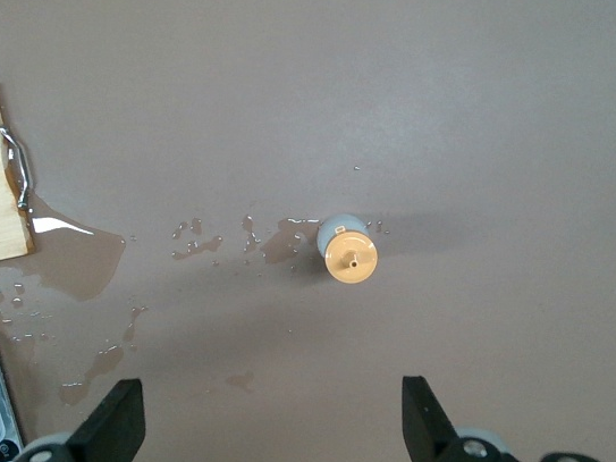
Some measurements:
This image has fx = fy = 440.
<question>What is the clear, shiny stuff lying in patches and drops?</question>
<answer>Spilled liquid, probably water</answer>
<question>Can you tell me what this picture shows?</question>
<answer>A robot gripper's view of a grey-brown surface with puddles of clear liquid, a small container with a yellow-orange top near the middle, and a wooden item with a metal handle at the left edge.</answer>
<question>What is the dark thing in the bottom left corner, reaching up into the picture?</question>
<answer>A black gripper finger</answer>
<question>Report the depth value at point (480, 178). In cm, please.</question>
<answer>59.2</answer>
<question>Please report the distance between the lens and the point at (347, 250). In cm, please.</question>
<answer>44.3</answer>
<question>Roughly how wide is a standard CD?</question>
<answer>About 12 cm across</answer>
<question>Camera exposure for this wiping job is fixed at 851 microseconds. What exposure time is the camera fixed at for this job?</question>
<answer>851 microseconds</answer>
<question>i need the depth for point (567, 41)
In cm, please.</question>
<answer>57.1</answer>
